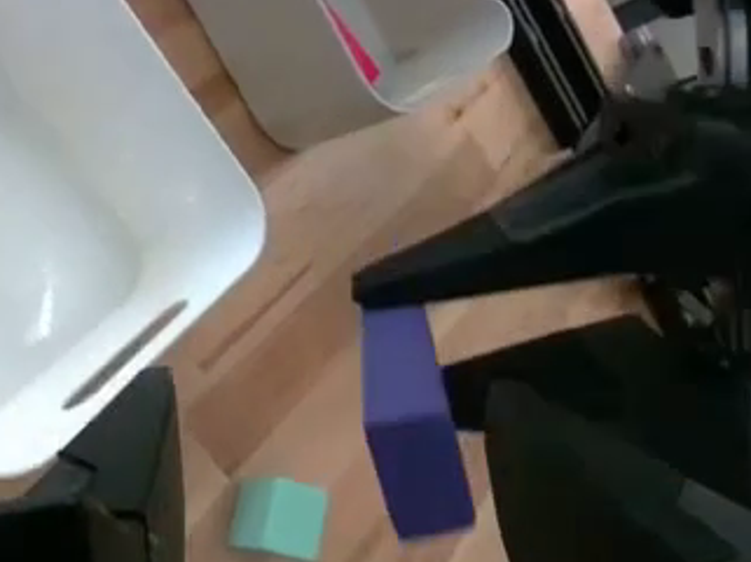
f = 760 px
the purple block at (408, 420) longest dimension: 2 inches
